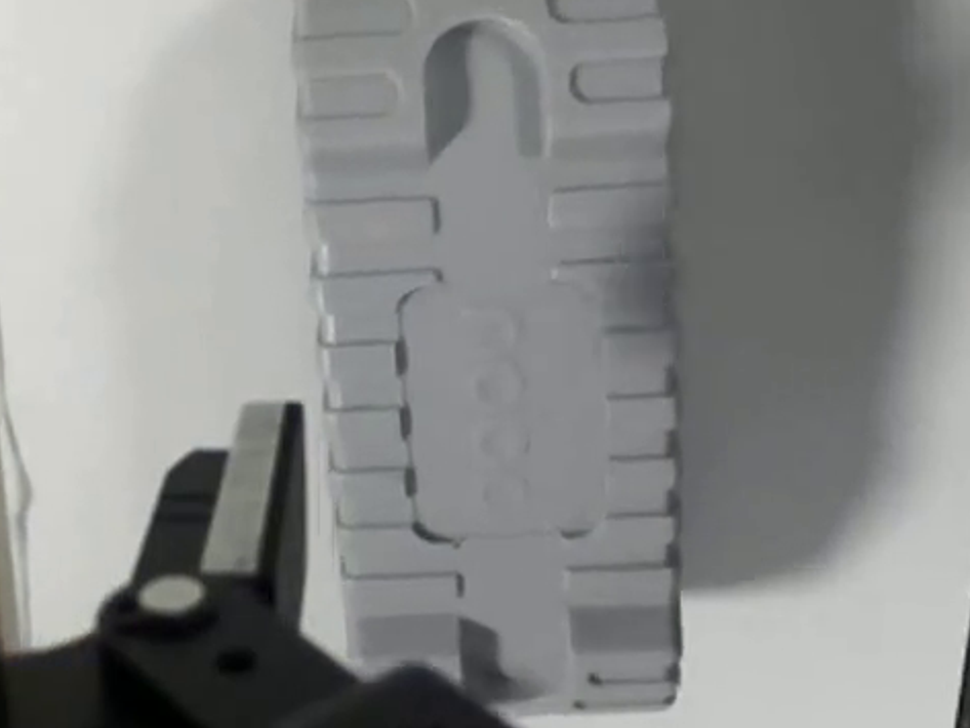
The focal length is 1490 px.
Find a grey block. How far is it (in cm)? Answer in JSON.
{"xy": [482, 39], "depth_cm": 20.3}
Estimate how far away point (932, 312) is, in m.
0.263
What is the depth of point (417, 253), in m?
0.205
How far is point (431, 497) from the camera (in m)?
0.217
